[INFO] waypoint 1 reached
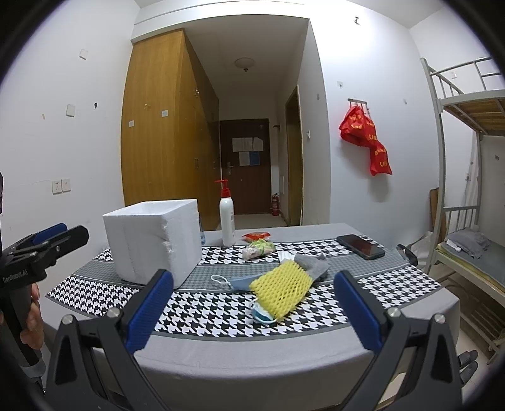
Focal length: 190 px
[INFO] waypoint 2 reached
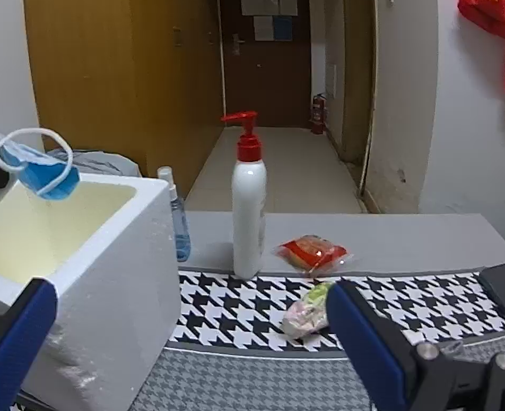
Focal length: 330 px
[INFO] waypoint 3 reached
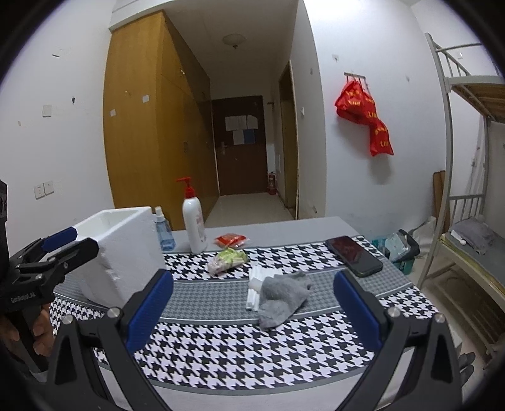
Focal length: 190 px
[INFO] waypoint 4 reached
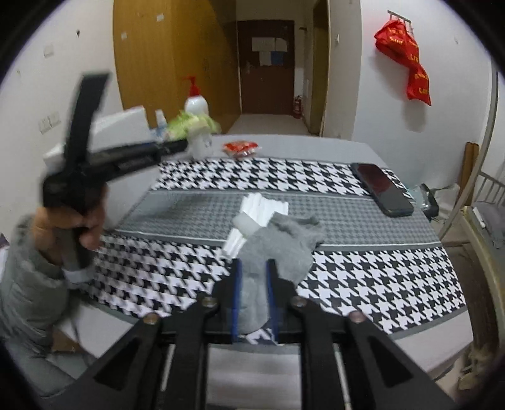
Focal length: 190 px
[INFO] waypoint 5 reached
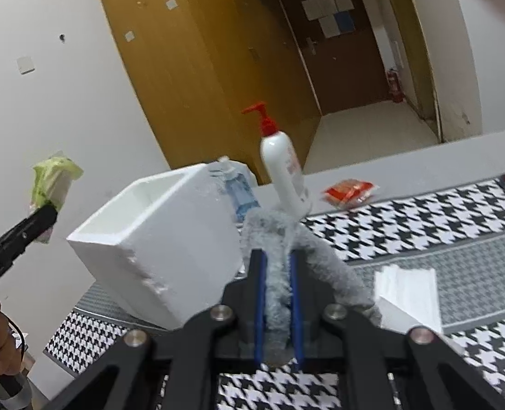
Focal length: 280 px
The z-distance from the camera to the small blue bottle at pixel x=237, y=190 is 514 mm.
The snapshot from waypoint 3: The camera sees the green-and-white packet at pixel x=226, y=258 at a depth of 417 mm.
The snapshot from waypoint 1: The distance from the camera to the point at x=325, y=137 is 1454 mm.
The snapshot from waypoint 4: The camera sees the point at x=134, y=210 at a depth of 306 mm.
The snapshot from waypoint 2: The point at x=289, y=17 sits 3272 mm from the camera.
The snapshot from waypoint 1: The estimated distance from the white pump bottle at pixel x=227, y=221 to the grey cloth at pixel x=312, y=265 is 286 mm.
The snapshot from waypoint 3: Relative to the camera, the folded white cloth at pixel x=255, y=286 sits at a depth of 342 mm.
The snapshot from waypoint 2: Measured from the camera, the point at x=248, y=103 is 3792 mm away.
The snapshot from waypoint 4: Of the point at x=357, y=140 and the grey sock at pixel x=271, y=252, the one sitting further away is the point at x=357, y=140.
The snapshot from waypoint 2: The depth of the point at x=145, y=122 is 1423 mm.
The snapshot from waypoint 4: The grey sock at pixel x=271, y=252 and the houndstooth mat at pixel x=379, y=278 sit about 141 mm from each other.
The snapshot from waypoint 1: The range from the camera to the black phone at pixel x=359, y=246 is 487 mm.
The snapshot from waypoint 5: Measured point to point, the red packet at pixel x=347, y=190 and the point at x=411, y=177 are 120 mm apart.
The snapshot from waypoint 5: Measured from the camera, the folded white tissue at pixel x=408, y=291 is 251 mm away.
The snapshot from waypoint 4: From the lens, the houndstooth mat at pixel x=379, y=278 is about 193 mm away.
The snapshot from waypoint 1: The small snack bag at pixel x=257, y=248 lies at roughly 493 mm from the camera.
